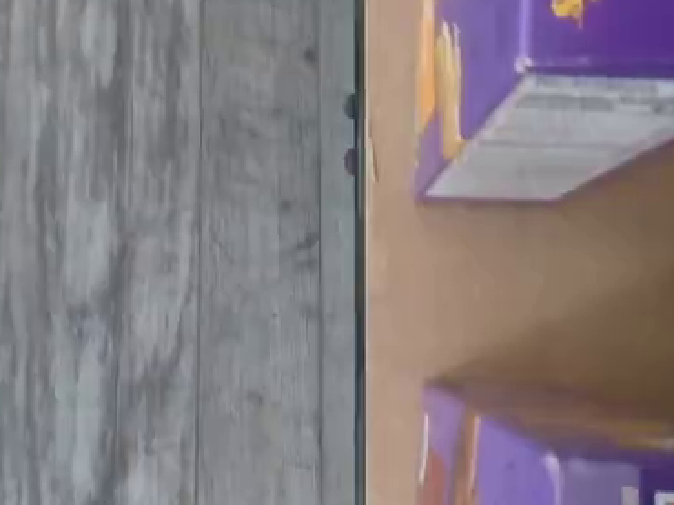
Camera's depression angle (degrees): 86
